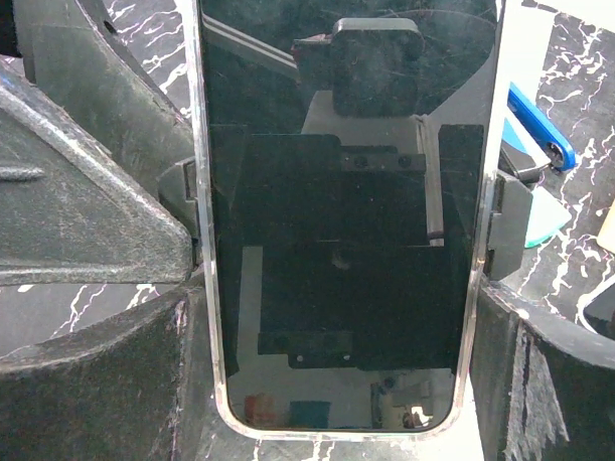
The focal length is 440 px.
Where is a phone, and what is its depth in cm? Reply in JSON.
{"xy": [344, 68], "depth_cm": 9.8}
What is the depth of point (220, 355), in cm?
12.3
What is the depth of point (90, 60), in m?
0.137
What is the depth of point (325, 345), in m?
0.122
